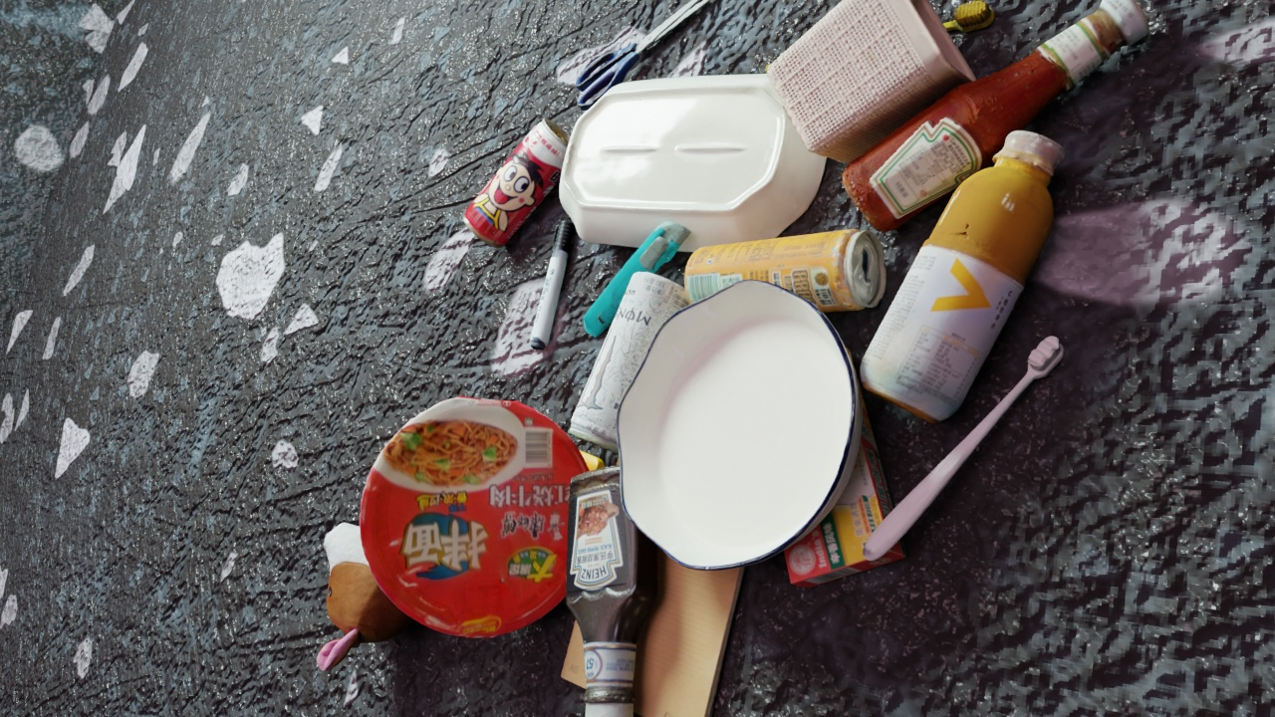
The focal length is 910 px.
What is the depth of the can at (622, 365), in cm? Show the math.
Edge pixels: (665, 277), (585, 440)
Physical span across the line of sight ≈ 14.9 cm
Span in the image = √((665 - 585)² + (440 - 277)²) = 182 px
Depth = focal length · physical span / span in the image = 910 · 14.9 / 182 = 74.5 cm
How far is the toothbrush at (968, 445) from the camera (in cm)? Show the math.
Edge pixels: (1059, 341), (866, 560)
Physical span across the line of sight ≈ 18.1 cm
Span in the image = √((1059 - 866)² + (560 - 341)²) = 292 px
Depth = focal length · physical span / span in the image = 910 · 18.1 / 292 = 56.4 cm
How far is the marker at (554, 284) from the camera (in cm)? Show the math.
Edge pixels: (568, 219), (537, 350)
Physical span across the line of sight ≈ 13.1 cm
Span in the image = √((568 - 537)² + (350 - 219)²) = 135 px
Depth = focal length · physical span / span in the image = 910 · 13.1 / 135 = 88.3 cm
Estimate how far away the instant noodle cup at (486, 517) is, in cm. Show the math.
Edge pixels: (472, 398), (472, 638)
Physical span across the line of sight ≈ 20.1 cm
Span in the image = 638 - 398 = 240 px
Depth = focal length · physical span / span in the image = 910 · 20.1 / 240 = 76.2 cm
